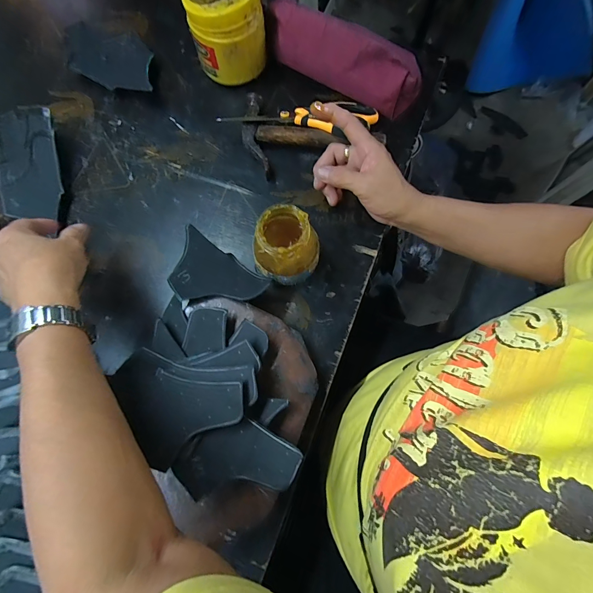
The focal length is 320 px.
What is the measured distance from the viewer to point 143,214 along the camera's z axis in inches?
16.08

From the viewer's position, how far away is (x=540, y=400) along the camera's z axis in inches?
7.17

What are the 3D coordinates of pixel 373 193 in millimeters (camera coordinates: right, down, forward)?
(81, -110, 339)

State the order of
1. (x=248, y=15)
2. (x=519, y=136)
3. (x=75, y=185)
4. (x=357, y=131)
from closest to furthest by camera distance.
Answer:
(x=357, y=131) → (x=248, y=15) → (x=75, y=185) → (x=519, y=136)

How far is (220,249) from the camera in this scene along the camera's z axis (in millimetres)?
393

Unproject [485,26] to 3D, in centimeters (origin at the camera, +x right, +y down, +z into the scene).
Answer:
(68.2, -97.6, 115.9)

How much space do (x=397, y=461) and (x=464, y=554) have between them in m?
0.068

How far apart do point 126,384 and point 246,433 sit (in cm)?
12.2

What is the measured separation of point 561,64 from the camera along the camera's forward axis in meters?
1.278

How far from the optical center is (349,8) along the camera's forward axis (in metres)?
1.502

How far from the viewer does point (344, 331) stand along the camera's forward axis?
1.197ft

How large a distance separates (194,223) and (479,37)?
1.430 m

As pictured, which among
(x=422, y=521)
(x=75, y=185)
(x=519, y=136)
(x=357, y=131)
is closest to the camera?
(x=422, y=521)

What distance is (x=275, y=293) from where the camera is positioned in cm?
37.8

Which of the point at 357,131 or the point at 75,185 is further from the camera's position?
the point at 75,185

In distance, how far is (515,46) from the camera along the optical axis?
1224mm

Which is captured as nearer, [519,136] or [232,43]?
[232,43]

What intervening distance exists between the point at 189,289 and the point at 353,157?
237 millimetres

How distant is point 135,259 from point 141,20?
403 mm

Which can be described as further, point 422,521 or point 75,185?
point 75,185

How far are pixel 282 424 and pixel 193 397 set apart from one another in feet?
0.302

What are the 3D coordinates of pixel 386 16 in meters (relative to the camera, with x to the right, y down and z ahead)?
(0.389, -1.211, 1.384)

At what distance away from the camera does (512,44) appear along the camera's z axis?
1.215 metres
